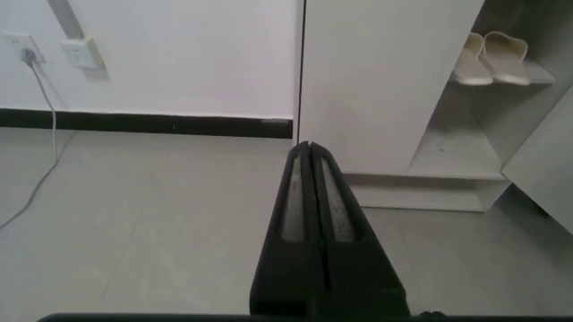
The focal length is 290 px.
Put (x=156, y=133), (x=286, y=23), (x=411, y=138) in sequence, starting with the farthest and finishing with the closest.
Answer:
(x=156, y=133), (x=286, y=23), (x=411, y=138)

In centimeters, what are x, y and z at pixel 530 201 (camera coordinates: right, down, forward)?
(73.2, 10.8, 87.5)

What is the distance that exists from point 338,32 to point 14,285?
90.6cm

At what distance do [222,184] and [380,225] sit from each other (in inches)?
18.52

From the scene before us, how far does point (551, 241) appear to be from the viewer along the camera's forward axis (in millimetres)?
795

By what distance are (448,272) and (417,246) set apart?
91 millimetres

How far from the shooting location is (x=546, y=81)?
2.013 feet

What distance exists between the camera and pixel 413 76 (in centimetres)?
53.4

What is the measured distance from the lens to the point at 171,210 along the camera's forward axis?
825 millimetres

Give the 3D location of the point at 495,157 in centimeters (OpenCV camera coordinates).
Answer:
(55.4, -2.0, 77.1)

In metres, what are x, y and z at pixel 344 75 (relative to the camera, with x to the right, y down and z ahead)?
(0.107, -0.164, 0.536)

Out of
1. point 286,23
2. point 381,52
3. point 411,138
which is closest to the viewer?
point 381,52

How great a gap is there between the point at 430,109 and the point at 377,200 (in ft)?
1.074

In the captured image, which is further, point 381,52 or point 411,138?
point 411,138

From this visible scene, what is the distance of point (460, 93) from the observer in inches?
35.87

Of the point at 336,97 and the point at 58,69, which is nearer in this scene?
the point at 336,97

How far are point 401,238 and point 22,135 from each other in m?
1.290

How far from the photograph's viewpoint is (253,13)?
0.752 meters

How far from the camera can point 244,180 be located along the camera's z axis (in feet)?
2.939

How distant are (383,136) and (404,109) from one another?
0.245 feet

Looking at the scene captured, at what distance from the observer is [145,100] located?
95.3cm

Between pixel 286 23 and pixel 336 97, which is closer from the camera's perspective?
pixel 336 97

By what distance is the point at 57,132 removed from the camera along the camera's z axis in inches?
40.49
